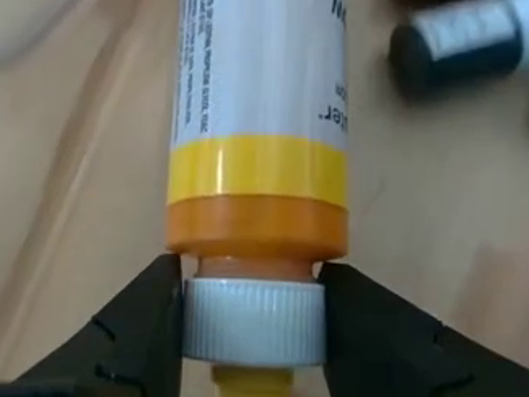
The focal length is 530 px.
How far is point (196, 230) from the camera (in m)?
0.094
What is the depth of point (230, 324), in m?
0.088
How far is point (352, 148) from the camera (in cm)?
12.8
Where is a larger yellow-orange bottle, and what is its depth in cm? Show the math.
Position in the image: (259, 126)
Edges: (170, 181), (346, 183)
Apparent span = √((346 - 170)² + (183 - 181)²) = 176 px
Real span ≈ 3.3 cm
Depth = focal length · real span / apparent span = 530 · 3.3 / 176 = 9.9 cm
